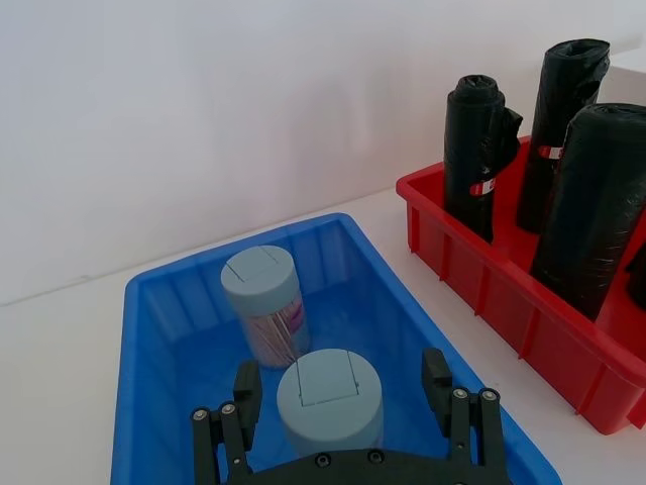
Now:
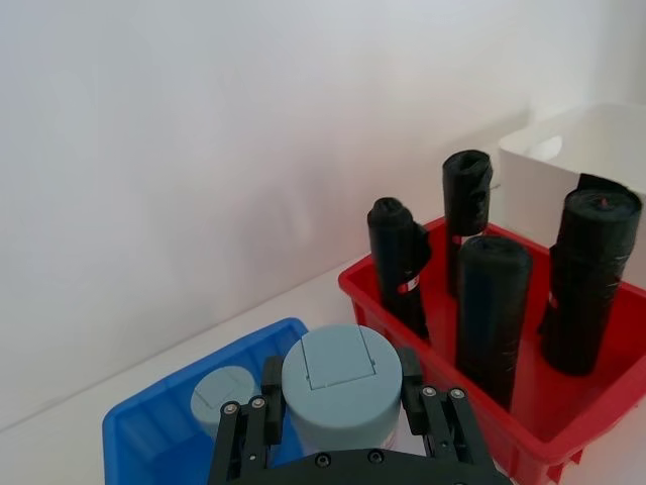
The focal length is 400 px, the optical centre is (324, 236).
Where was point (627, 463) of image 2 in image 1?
out of view
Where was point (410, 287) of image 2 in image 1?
[484, 190]
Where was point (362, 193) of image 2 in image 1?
[432, 106]
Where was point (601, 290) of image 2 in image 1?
out of view
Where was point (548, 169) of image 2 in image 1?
out of view
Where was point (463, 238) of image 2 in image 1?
[553, 148]
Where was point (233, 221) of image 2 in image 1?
[286, 112]
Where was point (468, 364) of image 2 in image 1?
[552, 274]
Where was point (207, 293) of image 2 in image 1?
[249, 191]
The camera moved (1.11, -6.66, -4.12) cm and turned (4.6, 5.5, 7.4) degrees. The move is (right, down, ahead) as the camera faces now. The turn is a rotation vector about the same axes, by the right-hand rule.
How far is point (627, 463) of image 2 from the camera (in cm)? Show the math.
Same point in image 1: out of view, so can't triangulate
Depth by eye: about 28.6 cm
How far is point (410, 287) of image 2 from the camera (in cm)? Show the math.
Same point in image 1: (484, 190)
Lens distortion: small
Without the rotation = (484, 190) rotated by (-4.6, -5.5, -7.4) degrees = (435, 206)
Disparity in y = 206 - 287 = -81 px
Pixels from centre = 206 - 236 = -30 px
Depth = (focal length * move down - pixels from centre * move ahead) / disparity = (400 * (-6.66) - (-30) * (-4.12)) / (-81) = (-2664 - 123.6) / (-81) = -2787.6 / (-81) = 34.4 cm
